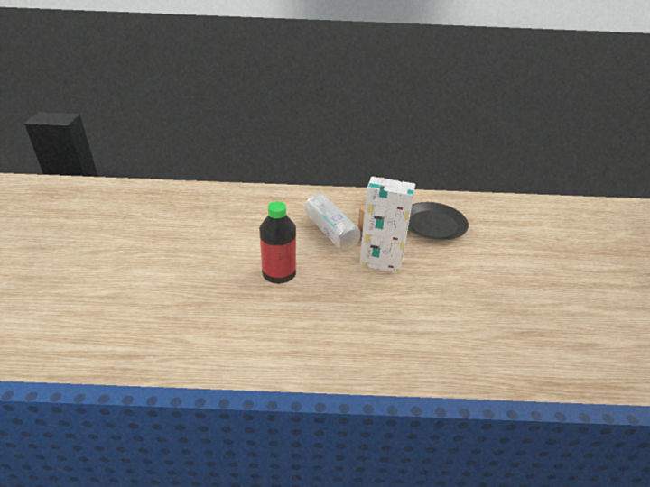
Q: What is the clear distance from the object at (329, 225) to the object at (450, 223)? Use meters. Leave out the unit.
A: 0.107
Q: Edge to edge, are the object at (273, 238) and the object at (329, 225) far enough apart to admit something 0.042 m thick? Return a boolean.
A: True
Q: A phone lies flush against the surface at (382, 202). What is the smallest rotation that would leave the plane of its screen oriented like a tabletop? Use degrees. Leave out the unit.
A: 90
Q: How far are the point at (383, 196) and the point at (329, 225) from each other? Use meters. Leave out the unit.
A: 0.157
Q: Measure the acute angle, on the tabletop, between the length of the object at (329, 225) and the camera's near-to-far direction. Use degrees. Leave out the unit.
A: 31
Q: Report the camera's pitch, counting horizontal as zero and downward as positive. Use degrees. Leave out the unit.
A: 38
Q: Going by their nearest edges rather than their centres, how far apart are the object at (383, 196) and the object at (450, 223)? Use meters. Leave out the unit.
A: 0.075
